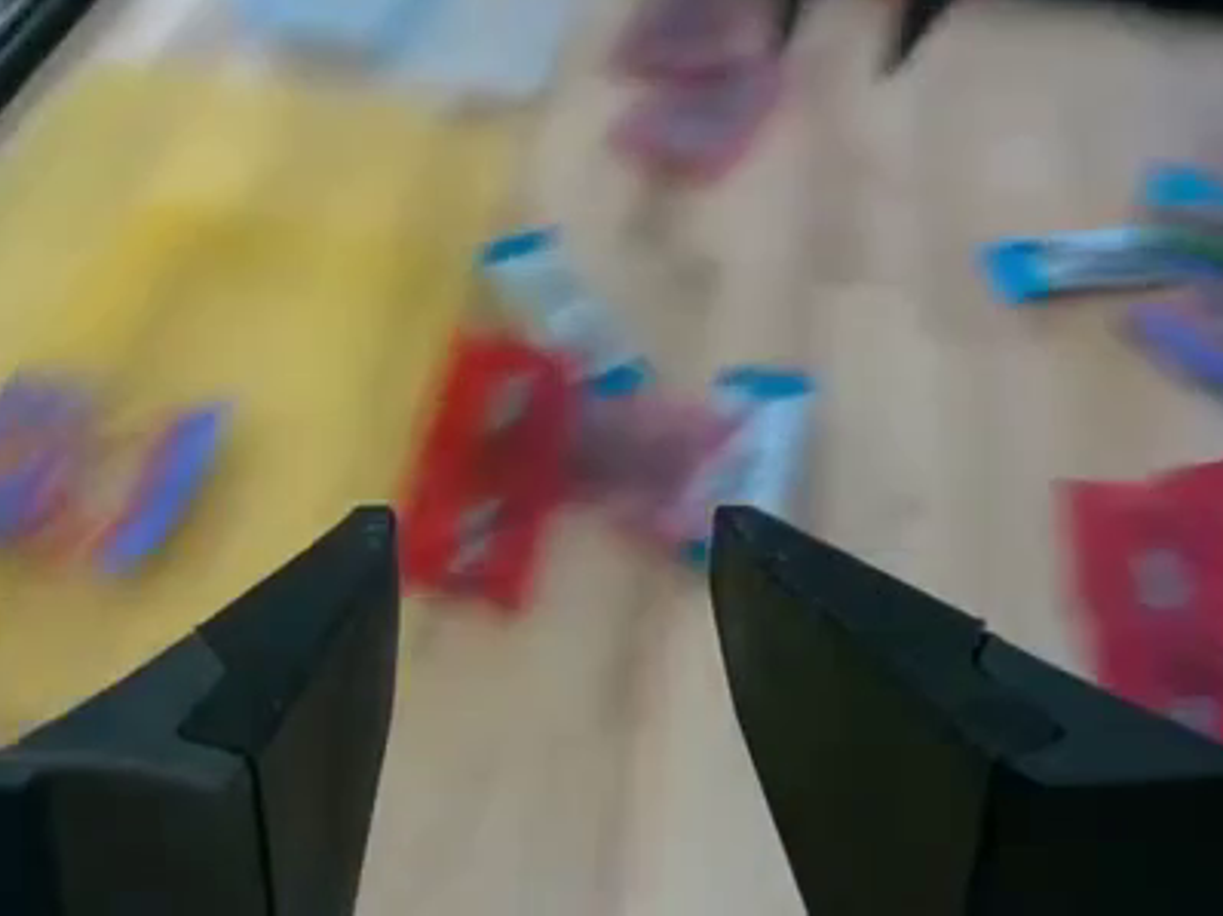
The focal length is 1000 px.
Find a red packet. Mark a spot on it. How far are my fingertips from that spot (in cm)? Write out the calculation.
Where the fingertips would meet: pixel (560, 547), depth ≈ 11.0 cm
Red packet: pixel (491, 473), depth ≈ 35.9 cm
Ahead = object depth − fingertip depth = 35.9 − 11.0 = 24.9 cm
Right of the fingertips ≈ -0.2 cm
Down from the fingertips ≈ 1.7 cm
Straight-line distance = √(ahead² + right² + down²) = √(24.9² + (-0.2)² + 1.7²) = 25.0 cm
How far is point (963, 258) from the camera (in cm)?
45.1
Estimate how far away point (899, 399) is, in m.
0.399
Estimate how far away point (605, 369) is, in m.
0.394
